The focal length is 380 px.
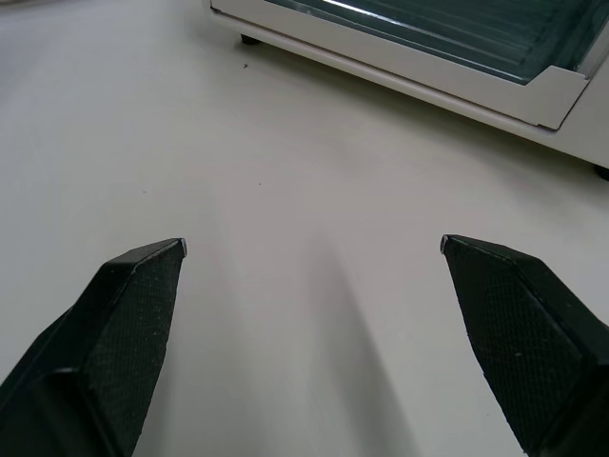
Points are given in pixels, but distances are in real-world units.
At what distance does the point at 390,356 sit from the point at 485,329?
6.4 centimetres

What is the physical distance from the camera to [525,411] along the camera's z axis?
68 millimetres

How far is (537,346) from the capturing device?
0.07m

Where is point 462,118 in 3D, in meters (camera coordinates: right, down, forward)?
(0.104, -0.069, 0.238)

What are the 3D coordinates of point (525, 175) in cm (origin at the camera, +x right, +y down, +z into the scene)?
(12.6, -2.9, 20.7)

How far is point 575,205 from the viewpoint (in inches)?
7.62

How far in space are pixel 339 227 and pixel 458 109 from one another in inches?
3.82

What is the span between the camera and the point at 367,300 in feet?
0.51

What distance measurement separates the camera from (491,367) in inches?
3.09

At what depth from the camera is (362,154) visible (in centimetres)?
22.0

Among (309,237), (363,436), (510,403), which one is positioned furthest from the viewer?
(309,237)

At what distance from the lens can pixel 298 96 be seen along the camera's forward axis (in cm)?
25.3

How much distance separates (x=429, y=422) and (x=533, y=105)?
0.16 m

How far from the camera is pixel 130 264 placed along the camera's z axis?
7.4cm

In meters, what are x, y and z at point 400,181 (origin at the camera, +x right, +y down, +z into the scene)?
(0.055, -0.025, 0.206)

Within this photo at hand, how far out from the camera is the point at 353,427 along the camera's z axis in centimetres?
12.4

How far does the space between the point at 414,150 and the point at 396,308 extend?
0.357 ft

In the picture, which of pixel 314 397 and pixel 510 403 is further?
pixel 314 397

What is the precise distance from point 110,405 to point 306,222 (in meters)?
0.13

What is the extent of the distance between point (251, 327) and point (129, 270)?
0.08 meters

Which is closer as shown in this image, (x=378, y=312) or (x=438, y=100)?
(x=378, y=312)

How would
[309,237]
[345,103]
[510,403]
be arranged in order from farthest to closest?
[345,103] > [309,237] > [510,403]

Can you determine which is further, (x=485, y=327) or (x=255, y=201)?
(x=255, y=201)
